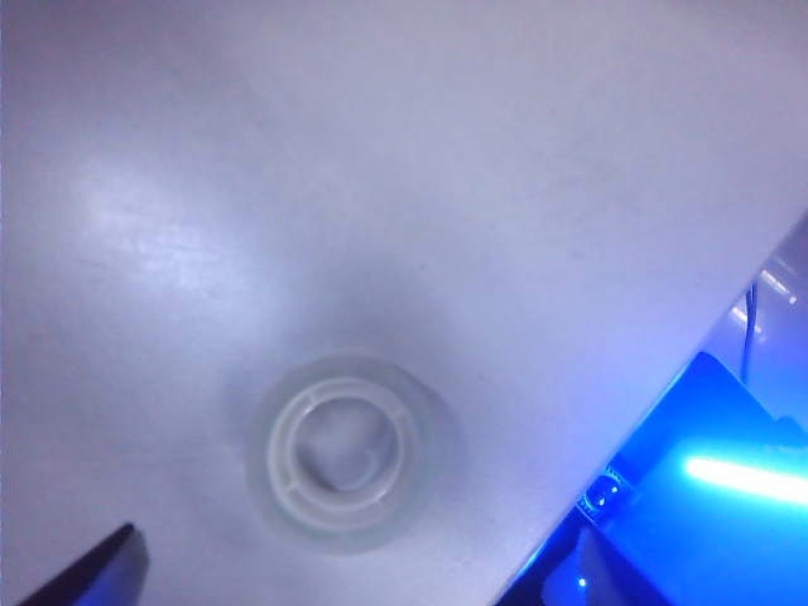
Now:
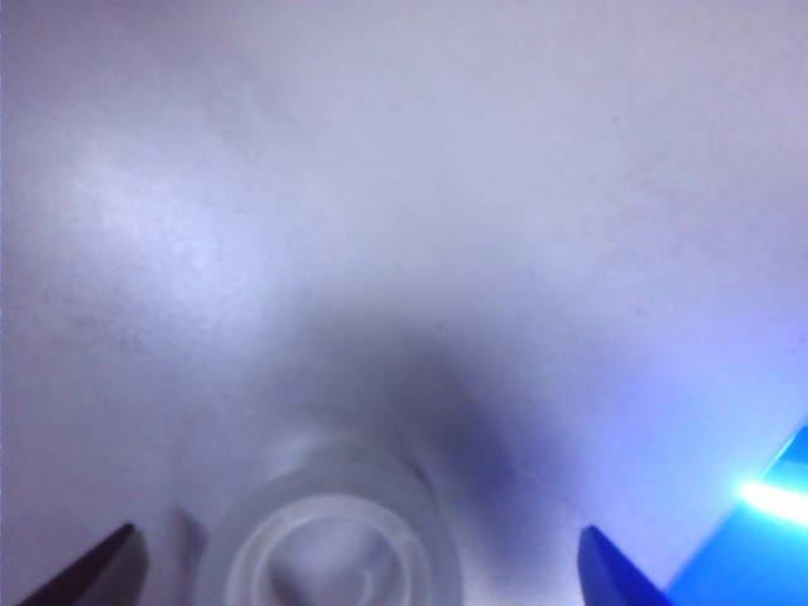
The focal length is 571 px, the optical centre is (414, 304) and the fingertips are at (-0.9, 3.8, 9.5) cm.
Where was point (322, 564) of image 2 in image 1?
[336, 450]
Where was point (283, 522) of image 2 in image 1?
[308, 401]
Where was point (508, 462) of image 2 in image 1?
[467, 367]
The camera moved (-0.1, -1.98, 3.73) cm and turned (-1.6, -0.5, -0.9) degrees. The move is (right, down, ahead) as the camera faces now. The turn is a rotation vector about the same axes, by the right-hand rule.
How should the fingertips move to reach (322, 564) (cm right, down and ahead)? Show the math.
In image 1: (336, 450)
Lens distortion: small
With the camera's turn undone = (336, 450) rotated by (1.6, 0.5, 0.9) degrees = (339, 432)
Disparity in y = 432 - 564 = -132 px
Pixels from centre = 432 - 304 = 128 px
Depth = (focal length × move down - pixels from centre × move ahead) / disparity = (571 × (-1.98) - 128 × 3.73) / (-132) = (-1130.58 - 477.44) / (-132) = -1608.02 / (-132) = 12.2 cm
Right of the camera = (x - centre x) × depth / focal length = (322 - 414) × 12.2 / 571 = -2.0 cm
Down from the camera = (y - centre y) × depth / focal length = (564 - 304) × 12.2 / 571 = 5.6 cm
Offset = (right, down, depth) - fingertips = (-2.0, 5.6, 12.2) - (-0.9, 3.8, 9.5) = (-1.1, 1.8, 2.7) cm
Between the fingers? no
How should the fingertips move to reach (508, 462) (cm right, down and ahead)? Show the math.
In image 1: (467, 367)
Lens distortion: small
With the camera's turn undone = (467, 367) rotated by (1.6, 0.5, 0.9) degrees = (471, 352)
Disparity in y = 352 - 462 = -110 px
Pixels from centre = 352 - 304 = 48 px
Depth = (focal length × move down - pixels from centre × move ahead) / disparity = (571 × (-1.98) - 48 × 3.73) / (-110) = (-1130.58 - 179.04) / (-110) = -1309.62 / (-110) = 11.9 cm
Right of the camera = (x - centre x) × depth / focal length = (508 - 414) × 11.9 / 571 = 2.0 cm
Down from the camera = (y - centre y) × depth / focal length = (462 - 304) × 11.9 / 571 = 3.3 cm
Offset = (right, down, depth) - fingertips = (2.0, 3.3, 11.9) - (-0.9, 3.8, 9.5) = (2.9, -0.5, 2.4) cm
Between the fingers? no
